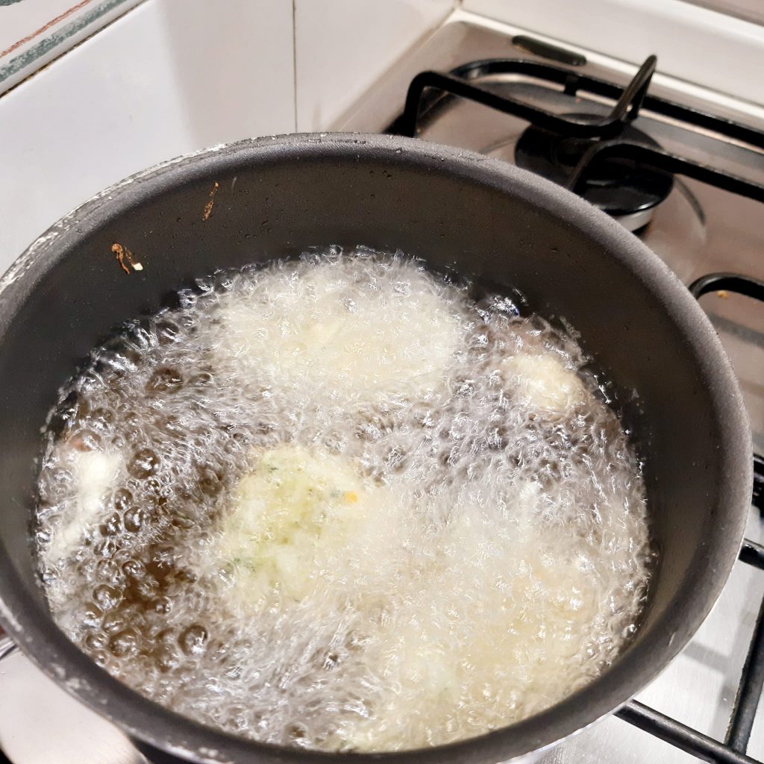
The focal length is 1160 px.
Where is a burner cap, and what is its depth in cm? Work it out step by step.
Position in the image: (606, 177)
Edge pixels: (519, 138), (663, 199)
Size in the image = √((663 − 519)² + (199 − 138)²) = 156 px
Physical size ≈ 7.2 cm
Distance = focal length × physical size / size in the image = 1160 × 7.2 / 156 = 53.5 cm
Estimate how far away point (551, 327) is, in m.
0.464
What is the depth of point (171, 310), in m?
0.459
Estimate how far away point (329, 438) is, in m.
0.432
